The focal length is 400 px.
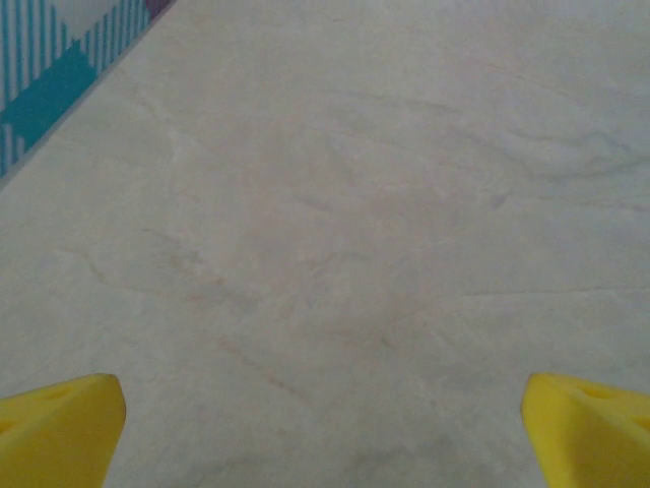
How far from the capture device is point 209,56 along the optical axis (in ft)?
0.876

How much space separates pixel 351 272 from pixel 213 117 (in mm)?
131

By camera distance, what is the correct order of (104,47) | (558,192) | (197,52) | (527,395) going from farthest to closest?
(104,47) → (197,52) → (558,192) → (527,395)

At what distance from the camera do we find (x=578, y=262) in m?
0.170

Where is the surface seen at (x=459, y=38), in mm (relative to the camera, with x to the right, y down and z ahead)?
(91, -134, 256)

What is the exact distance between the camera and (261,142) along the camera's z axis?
0.725 ft

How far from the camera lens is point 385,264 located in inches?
6.96

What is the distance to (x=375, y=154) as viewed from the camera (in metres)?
0.210

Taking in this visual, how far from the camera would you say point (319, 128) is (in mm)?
223

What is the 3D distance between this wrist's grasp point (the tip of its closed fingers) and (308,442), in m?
0.061

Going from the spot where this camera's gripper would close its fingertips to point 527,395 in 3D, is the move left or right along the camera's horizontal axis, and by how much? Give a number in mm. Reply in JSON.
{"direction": "right", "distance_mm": 48}

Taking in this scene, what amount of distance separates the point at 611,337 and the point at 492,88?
5.83 inches

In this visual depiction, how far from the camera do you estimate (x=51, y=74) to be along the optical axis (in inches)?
11.87

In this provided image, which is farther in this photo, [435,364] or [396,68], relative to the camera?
[396,68]

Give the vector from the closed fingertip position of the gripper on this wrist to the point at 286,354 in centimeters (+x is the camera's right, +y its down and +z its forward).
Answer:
(-1.4, 0.8, 6.7)

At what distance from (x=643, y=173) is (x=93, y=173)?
28.3cm

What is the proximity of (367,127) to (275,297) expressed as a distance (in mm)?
110

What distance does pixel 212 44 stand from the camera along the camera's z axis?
27.4 centimetres

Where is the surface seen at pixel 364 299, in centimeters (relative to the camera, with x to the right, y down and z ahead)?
(1.9, 2.3, 16.9)

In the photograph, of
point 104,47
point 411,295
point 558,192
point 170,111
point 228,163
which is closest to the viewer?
point 411,295

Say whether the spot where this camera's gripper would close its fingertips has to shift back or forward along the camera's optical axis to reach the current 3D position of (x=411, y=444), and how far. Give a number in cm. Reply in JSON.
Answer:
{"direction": "forward", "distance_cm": 4.7}

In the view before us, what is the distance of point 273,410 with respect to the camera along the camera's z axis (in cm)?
14.9

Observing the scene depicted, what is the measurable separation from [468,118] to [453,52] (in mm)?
60

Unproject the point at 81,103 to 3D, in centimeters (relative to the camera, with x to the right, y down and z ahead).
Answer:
(-15.3, -9.1, 25.4)

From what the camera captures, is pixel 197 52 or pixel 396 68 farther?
pixel 197 52

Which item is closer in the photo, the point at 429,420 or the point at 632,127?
the point at 429,420

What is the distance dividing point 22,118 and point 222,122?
0.172 meters
